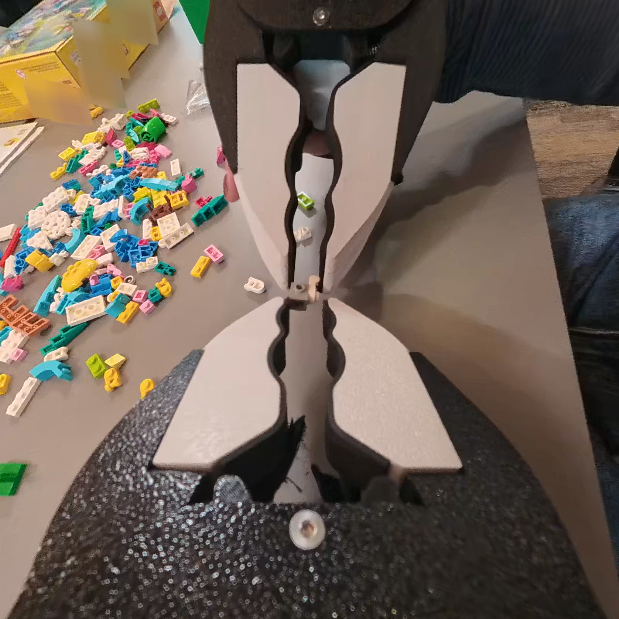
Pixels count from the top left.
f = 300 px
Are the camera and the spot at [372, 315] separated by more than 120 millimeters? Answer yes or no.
yes
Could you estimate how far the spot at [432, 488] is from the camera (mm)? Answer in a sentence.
The spot at [432, 488] lies at roughly 58 millimeters from the camera.
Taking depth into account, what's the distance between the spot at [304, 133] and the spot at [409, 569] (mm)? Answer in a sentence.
As the crow flies, the spot at [304, 133] to the spot at [409, 569] is 148 millimeters.
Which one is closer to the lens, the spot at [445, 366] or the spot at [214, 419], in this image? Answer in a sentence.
Comparing how far the spot at [445, 366] and the spot at [214, 419] are from the camera, the nearer is the spot at [214, 419].
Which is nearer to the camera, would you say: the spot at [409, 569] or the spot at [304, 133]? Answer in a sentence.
Measured from the camera, the closer of the spot at [409, 569] and the spot at [304, 133] is the spot at [409, 569].
